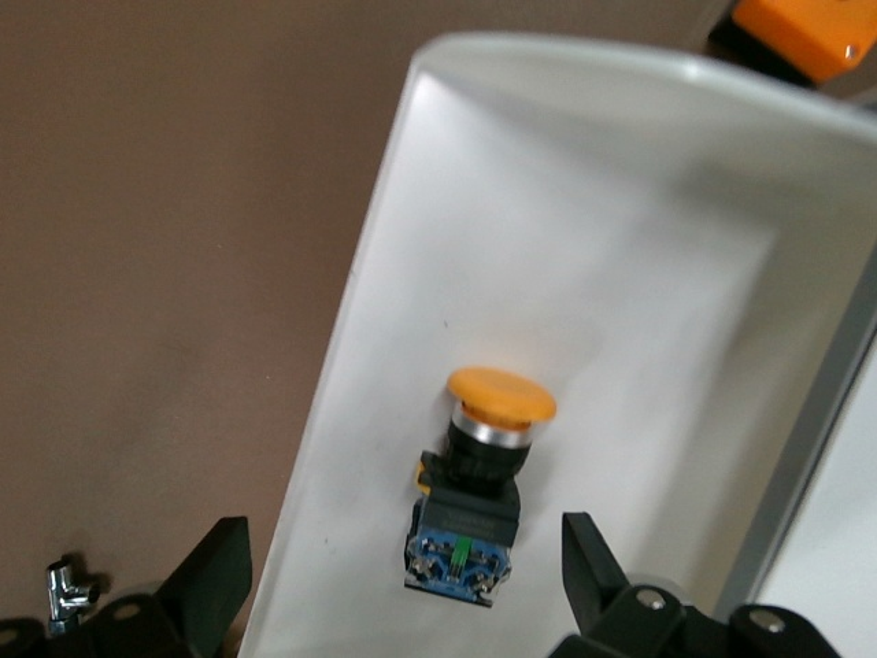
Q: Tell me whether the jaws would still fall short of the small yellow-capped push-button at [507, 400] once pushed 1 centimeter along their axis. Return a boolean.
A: true
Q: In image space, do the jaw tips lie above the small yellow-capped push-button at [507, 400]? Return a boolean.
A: false
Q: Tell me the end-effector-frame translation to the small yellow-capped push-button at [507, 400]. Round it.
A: right: 3 centimeters, up: 3 centimeters, forward: 3 centimeters
